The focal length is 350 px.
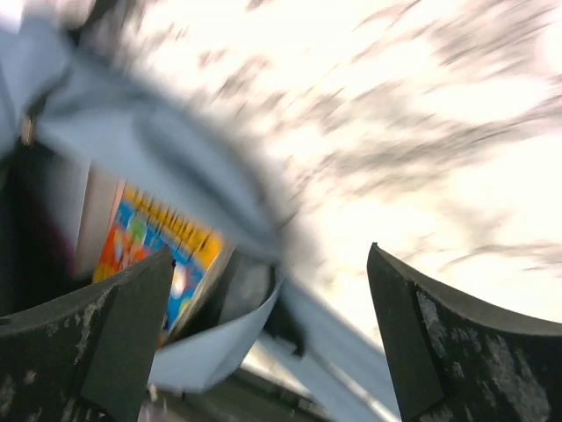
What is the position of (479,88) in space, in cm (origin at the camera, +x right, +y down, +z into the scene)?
(11.8, -7.5, 20.5)

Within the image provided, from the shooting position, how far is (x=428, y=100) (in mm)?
221

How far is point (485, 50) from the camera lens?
0.20 metres

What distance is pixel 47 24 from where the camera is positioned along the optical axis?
288 millimetres

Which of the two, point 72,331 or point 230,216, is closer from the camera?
point 72,331

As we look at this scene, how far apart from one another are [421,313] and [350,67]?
0.20 m

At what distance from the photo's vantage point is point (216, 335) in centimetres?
27.4

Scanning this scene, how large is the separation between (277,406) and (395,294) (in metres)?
0.34

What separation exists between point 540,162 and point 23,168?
44.1cm

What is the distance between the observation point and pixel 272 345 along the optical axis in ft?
1.17

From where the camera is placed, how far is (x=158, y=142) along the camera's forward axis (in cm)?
25.5

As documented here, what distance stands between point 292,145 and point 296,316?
0.16 meters

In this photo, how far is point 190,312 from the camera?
1.045ft

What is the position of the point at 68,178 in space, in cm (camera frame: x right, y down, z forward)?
(-20.3, -3.2, 32.2)

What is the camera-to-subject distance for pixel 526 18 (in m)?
0.18

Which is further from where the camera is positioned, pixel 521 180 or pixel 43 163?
pixel 43 163

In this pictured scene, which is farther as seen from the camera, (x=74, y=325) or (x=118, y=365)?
(x=118, y=365)
